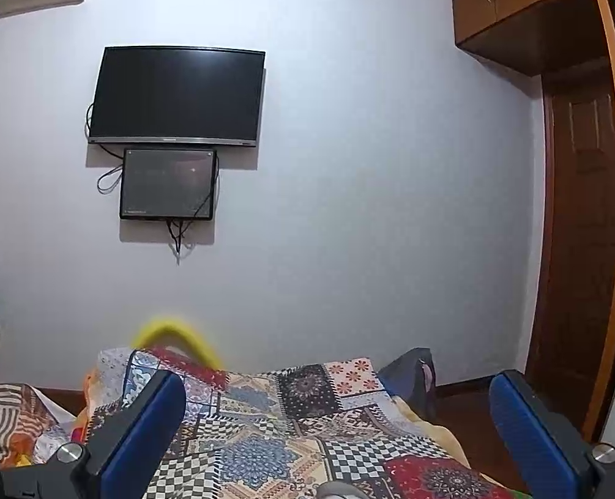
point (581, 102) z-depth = 1.60 m.
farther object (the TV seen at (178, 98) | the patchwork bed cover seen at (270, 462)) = The TV.
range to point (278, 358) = 1.67 m.
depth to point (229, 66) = 1.44 m.
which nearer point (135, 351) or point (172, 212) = Point (135, 351).
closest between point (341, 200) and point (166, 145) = Point (166, 145).
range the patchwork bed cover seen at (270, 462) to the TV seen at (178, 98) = 1.38 m.
